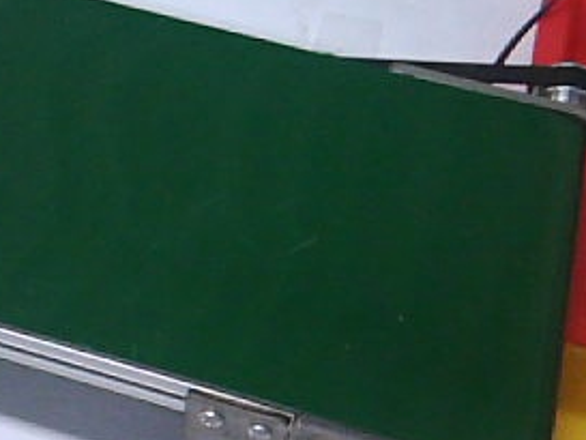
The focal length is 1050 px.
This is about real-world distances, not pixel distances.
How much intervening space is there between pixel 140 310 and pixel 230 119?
0.282 ft

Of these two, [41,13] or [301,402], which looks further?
[41,13]

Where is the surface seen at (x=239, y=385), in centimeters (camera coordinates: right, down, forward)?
(-1.7, 5.1, 32.6)

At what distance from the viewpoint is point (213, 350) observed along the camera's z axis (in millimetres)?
331

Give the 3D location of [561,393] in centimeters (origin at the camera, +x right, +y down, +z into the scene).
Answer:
(10.1, 6.6, 41.1)

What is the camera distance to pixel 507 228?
0.372 metres

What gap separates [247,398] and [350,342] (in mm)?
39

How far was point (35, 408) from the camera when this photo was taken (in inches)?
15.26

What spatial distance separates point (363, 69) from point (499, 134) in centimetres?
5.5

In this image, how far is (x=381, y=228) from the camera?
36.6 centimetres

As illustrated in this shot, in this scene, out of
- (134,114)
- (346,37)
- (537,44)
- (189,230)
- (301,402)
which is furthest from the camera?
(346,37)

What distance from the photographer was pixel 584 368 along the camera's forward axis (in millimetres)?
401

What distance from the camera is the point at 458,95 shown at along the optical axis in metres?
0.403

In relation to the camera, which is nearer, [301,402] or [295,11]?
[301,402]

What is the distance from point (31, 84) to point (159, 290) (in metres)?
0.099

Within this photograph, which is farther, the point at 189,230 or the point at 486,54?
the point at 486,54

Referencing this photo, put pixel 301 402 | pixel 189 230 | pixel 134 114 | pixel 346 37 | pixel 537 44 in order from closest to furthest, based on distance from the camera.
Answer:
1. pixel 301 402
2. pixel 189 230
3. pixel 134 114
4. pixel 537 44
5. pixel 346 37

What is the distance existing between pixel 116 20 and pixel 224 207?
0.095 meters

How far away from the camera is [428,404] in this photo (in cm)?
33.0

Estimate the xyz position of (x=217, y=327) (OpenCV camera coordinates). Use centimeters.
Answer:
(-2.4, 3.4, 33.7)

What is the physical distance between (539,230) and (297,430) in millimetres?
114

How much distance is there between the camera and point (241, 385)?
1.070ft

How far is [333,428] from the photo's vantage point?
0.322m
